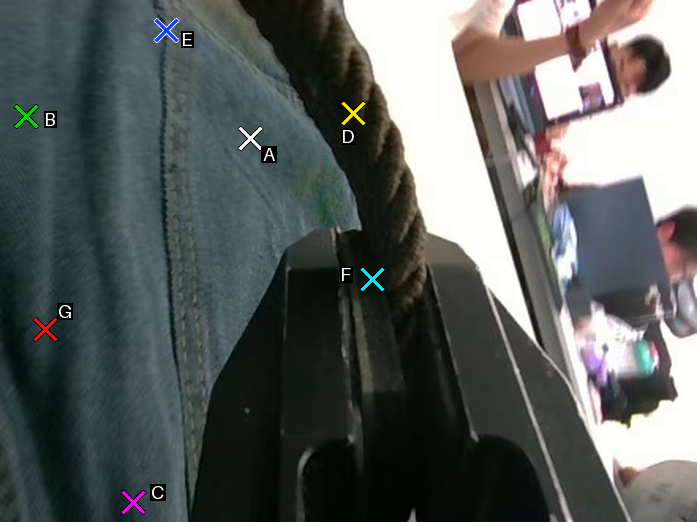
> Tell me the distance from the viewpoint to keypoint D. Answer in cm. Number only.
6.8
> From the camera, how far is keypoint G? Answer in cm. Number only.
12.5
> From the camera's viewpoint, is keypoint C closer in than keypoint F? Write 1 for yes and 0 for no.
0
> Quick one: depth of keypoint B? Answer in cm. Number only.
13.1
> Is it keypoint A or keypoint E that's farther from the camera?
keypoint A
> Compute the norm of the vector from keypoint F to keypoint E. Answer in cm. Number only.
14.3
